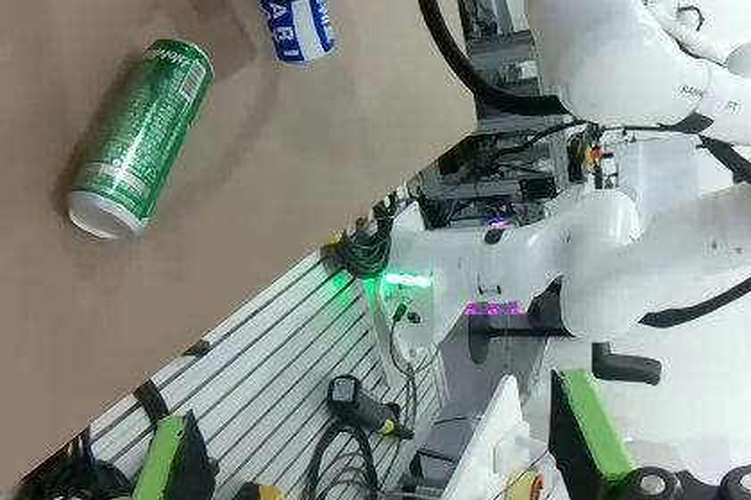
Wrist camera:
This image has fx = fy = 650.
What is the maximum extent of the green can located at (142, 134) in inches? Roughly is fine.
5 inches end to end.

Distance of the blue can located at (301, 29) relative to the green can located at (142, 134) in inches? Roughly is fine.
I'd say 8 inches.

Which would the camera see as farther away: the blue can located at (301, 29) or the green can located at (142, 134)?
The blue can, by depth.

